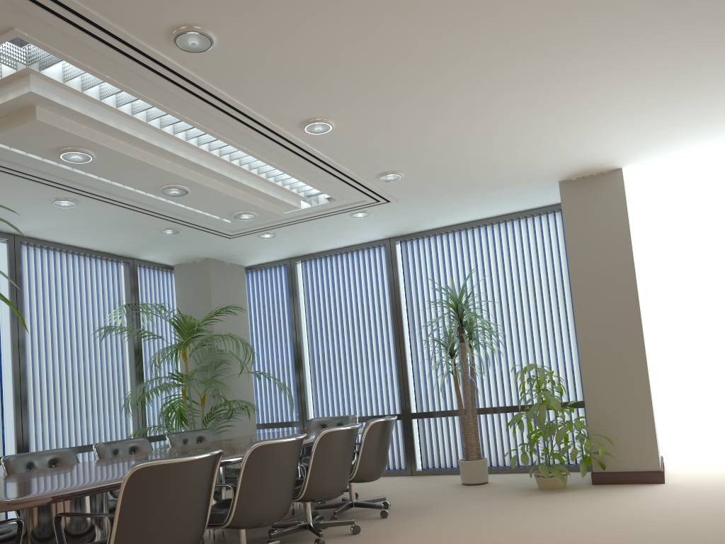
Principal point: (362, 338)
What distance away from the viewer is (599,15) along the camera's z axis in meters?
3.44

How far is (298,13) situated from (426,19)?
69 centimetres

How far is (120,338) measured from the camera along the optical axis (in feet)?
25.6

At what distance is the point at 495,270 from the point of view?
24.8 ft

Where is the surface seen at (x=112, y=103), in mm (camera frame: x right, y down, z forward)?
(-1594, -1498, 3987)

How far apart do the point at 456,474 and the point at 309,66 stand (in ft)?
17.2

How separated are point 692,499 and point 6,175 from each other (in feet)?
19.8

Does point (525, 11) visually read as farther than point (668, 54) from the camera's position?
No

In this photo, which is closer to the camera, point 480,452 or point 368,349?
point 480,452

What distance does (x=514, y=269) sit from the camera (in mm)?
7461

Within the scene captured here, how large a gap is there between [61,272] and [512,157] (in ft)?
16.7

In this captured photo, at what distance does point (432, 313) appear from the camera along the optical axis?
789cm

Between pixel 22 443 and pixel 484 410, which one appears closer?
pixel 22 443

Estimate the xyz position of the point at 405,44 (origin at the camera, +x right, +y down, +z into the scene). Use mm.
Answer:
(245, -1675, 3565)

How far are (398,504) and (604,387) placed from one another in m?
2.30

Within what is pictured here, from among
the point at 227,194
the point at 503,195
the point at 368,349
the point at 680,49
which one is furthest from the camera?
the point at 368,349

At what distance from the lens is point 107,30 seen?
316 cm

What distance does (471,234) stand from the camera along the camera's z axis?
25.3ft

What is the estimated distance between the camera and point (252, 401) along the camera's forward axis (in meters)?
8.76

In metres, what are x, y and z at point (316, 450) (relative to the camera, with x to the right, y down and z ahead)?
(-0.33, 0.81, 4.52)

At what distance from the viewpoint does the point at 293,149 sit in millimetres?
4877

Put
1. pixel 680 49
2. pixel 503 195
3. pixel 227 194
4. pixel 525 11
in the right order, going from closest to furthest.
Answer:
pixel 525 11
pixel 680 49
pixel 227 194
pixel 503 195

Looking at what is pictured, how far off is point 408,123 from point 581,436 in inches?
131
